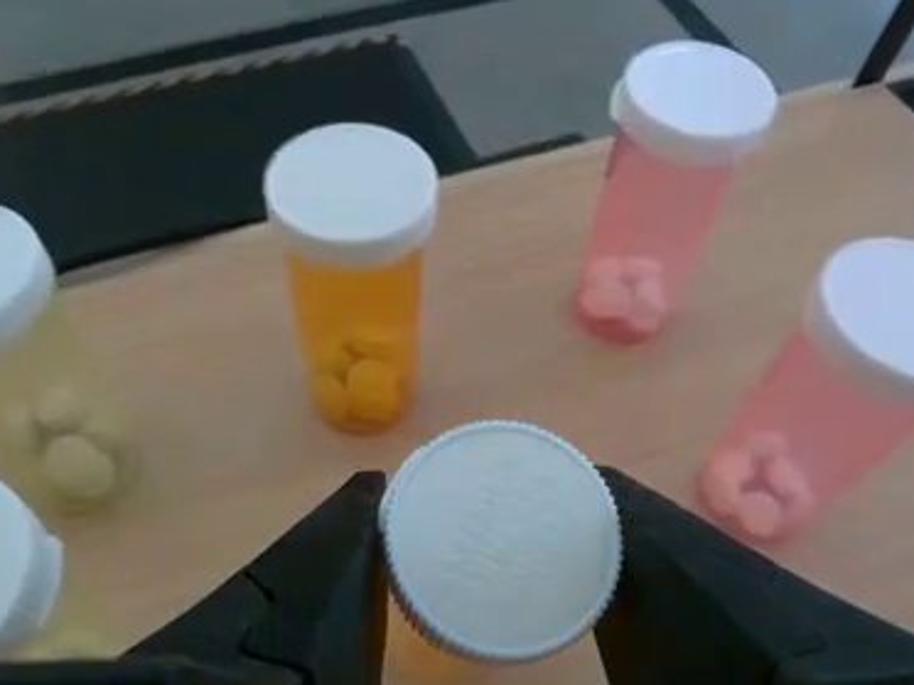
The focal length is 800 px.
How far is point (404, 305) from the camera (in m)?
0.139
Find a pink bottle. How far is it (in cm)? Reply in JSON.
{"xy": [691, 104], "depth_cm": 13.5}
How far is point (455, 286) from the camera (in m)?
0.191
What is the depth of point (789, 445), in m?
0.135
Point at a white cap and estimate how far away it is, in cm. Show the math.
Pixel: (347, 175)
Edge pixels: (266, 195), (436, 195)
Size in pixels = 436 - 266 = 170 px
Real size ≈ 2.6 cm
Depth = focal length · real size / size in pixels = 800 · 2.6 / 170 = 12.2 cm
